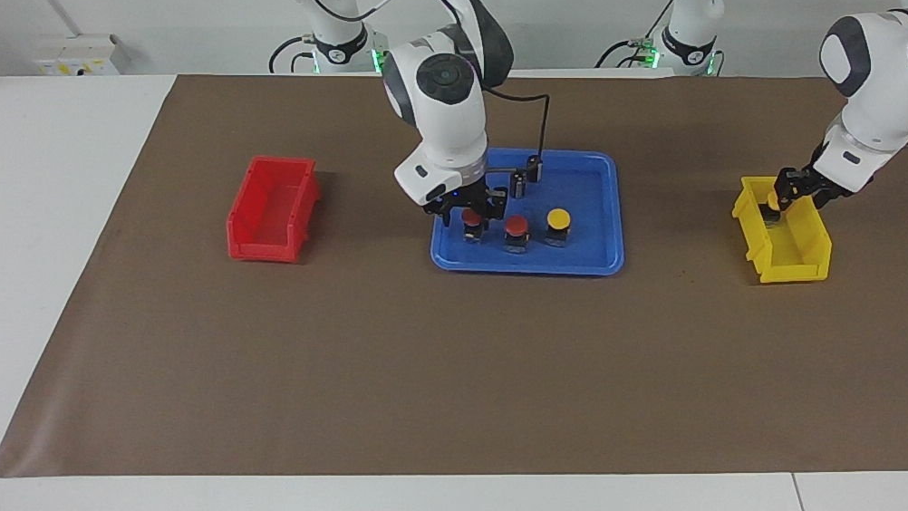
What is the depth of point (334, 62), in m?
1.303
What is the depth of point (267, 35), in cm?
187.8
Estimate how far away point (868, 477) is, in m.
0.790
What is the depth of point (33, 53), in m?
1.874
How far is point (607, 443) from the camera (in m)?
0.807
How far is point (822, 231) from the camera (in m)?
0.946
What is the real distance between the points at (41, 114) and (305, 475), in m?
0.954
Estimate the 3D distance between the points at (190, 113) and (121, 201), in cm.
23.0
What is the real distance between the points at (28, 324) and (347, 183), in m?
0.540
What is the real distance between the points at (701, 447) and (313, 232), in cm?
72.3
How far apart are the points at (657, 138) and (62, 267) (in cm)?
111.0
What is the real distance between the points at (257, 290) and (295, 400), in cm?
20.4
